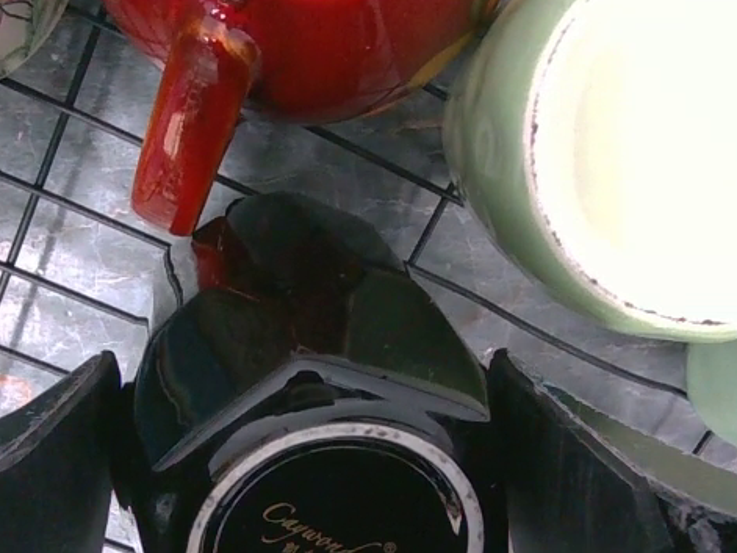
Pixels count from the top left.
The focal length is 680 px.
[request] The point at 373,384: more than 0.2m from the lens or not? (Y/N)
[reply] N
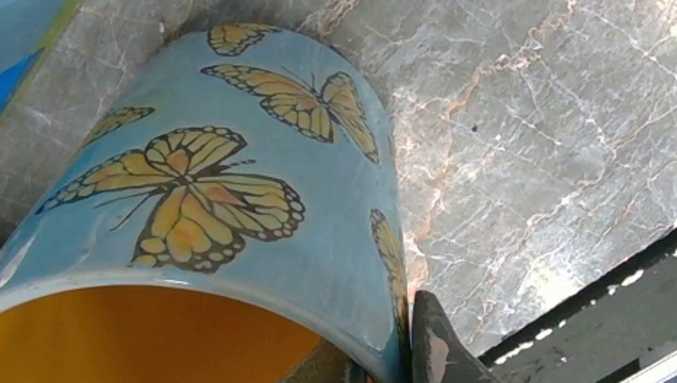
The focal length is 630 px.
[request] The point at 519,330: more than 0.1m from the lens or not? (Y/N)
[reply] Y
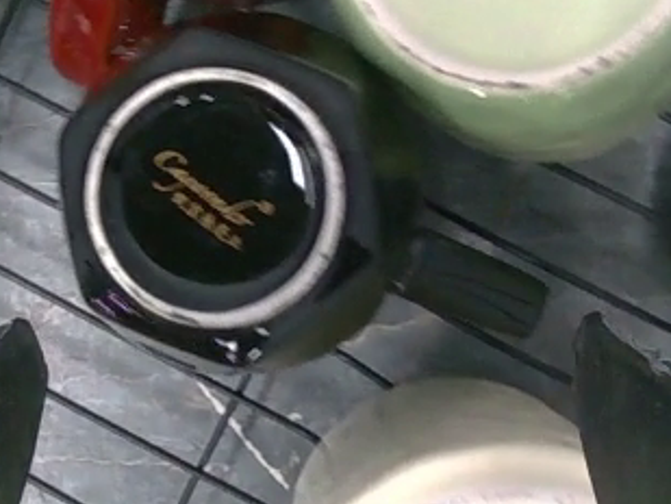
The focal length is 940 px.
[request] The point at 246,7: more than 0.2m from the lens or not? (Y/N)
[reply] Y
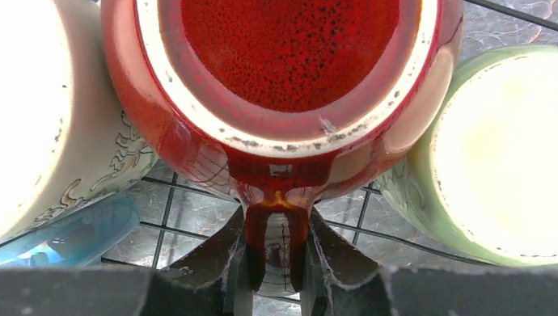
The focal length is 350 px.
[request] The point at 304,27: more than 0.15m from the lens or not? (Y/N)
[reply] N
